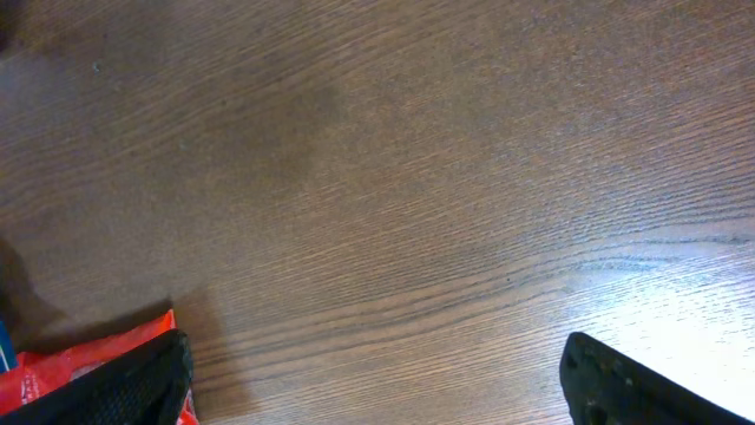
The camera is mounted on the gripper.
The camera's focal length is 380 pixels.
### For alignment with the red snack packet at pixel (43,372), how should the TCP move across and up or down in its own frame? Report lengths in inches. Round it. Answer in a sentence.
You point straight at the red snack packet at pixel (43,372) after moving 9 inches to the left and 6 inches down.

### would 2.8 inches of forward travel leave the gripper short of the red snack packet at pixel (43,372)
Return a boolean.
true

